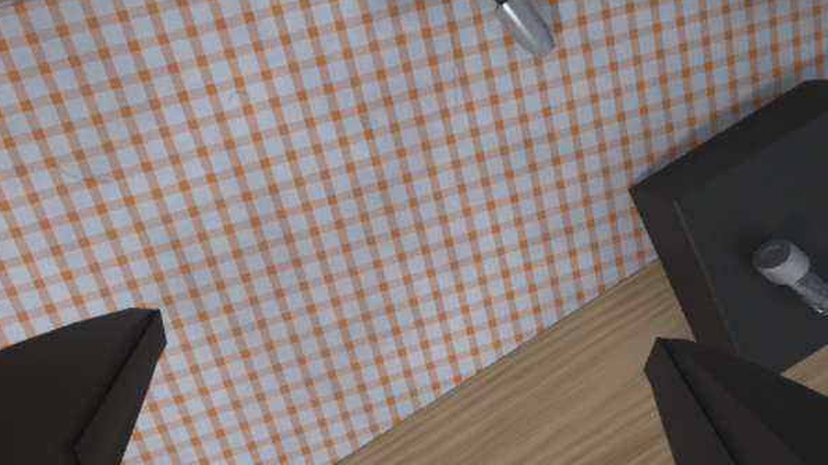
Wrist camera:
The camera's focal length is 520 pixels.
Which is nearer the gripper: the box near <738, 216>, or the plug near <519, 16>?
plug
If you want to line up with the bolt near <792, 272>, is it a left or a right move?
right
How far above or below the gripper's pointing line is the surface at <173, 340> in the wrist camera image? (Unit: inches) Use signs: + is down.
+2.3
